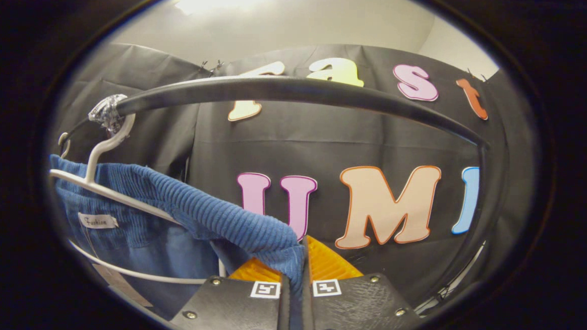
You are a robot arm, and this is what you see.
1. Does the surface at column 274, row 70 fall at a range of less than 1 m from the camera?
yes
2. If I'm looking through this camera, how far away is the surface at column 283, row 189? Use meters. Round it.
Maybe 0.52 m.
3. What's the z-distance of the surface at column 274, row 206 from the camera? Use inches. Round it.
Depth: 21 in.
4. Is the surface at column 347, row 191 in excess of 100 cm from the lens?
no
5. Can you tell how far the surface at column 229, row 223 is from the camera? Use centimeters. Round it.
It's 10 cm away.
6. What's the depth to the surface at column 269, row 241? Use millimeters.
Estimated at 98 mm.
